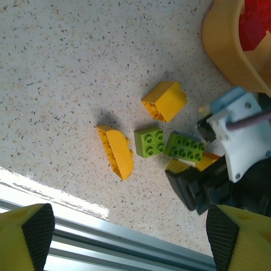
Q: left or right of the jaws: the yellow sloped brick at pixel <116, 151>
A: left
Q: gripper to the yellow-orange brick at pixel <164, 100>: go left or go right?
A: right
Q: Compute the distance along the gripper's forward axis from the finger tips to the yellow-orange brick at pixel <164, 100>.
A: 7.0 in
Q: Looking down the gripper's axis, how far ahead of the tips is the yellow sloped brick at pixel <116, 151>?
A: 5.4 in
